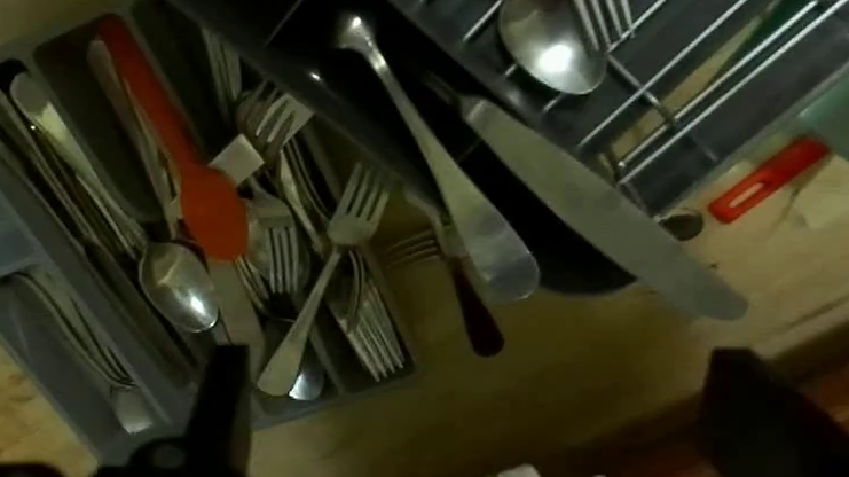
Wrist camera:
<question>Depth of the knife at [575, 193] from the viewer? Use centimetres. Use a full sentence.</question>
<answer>The knife at [575, 193] is at a depth of 34cm.</answer>
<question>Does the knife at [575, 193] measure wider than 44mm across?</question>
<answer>nope</answer>
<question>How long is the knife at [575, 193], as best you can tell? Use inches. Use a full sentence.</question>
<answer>The longest visible dimension of the knife at [575, 193] is 6in.</answer>
